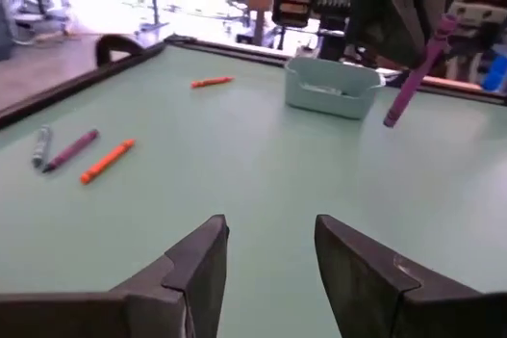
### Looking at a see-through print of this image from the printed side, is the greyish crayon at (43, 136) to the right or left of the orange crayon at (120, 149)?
left

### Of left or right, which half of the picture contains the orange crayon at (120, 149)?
left

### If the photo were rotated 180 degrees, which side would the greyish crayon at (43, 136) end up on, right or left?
right

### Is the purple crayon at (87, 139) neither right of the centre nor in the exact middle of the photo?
yes

